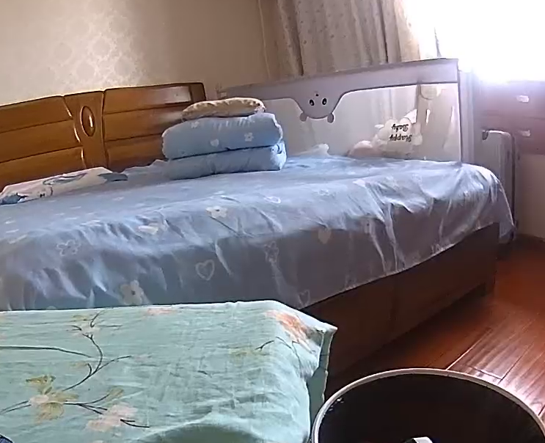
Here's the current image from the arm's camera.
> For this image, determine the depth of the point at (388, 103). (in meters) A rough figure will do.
Around 2.1 m.
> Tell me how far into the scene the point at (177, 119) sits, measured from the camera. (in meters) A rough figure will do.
Around 3.0 m.
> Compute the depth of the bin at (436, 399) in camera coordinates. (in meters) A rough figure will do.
Around 0.4 m.
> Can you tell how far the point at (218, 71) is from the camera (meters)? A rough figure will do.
Around 3.3 m.
